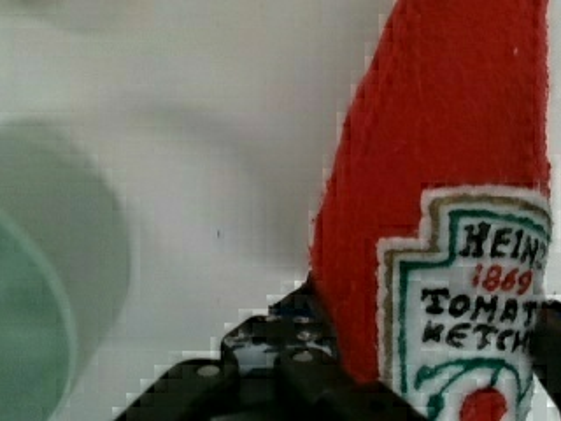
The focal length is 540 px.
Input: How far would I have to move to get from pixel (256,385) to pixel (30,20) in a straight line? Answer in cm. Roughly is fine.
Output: Approximately 19 cm
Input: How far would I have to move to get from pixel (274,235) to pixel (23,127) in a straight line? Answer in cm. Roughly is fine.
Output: Approximately 12 cm
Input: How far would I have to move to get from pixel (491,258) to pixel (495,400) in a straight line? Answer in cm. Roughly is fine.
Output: Approximately 3 cm
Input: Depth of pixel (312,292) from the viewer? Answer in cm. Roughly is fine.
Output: Approximately 14 cm
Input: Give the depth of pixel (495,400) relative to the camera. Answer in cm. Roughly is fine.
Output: Approximately 13 cm
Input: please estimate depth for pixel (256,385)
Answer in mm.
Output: Approximately 108 mm
